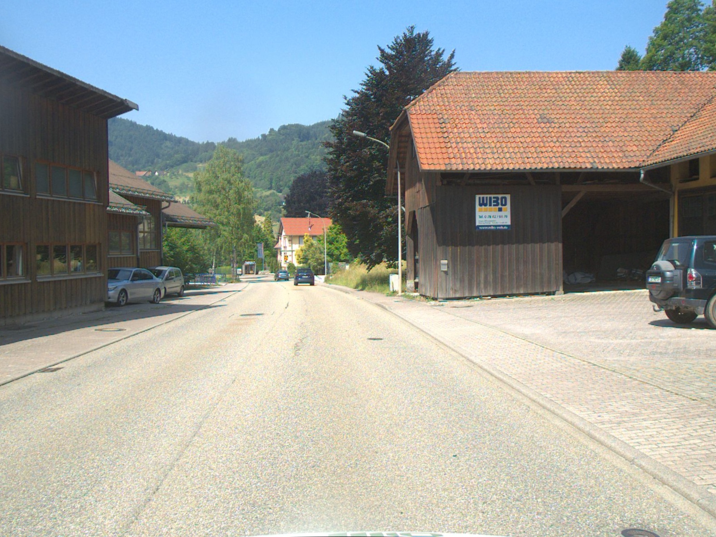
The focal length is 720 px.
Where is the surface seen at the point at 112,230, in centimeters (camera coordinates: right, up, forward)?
(-1083, 160, 3177)

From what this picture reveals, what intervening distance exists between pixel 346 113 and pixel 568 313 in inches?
1085

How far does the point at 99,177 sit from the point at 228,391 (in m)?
19.0

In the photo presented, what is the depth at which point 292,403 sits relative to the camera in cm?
813

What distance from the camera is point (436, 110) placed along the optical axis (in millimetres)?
28355

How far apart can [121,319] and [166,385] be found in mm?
13750

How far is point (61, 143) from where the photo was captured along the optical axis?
75.1 ft

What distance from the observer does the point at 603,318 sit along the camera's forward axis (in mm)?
17728

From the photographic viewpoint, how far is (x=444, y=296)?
26954mm

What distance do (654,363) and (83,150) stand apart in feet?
65.6

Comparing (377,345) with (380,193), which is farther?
(380,193)

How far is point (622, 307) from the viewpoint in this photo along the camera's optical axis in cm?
2097

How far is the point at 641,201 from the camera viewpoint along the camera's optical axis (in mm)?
30137

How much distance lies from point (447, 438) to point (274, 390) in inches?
118

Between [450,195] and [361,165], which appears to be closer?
[450,195]

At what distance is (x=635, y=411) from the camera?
24.4 ft

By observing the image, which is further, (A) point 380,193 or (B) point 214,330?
(A) point 380,193

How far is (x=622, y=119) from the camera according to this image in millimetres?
28360

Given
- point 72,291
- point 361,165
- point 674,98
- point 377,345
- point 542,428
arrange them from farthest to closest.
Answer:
point 361,165 → point 674,98 → point 72,291 → point 377,345 → point 542,428

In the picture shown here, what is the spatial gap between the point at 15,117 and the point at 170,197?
22.1m

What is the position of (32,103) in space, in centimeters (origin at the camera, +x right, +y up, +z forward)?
(-974, 471, 2146)

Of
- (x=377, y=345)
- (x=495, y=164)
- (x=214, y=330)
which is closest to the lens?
(x=377, y=345)

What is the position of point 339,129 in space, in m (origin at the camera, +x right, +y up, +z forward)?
(-1.08, 7.76, 42.33)
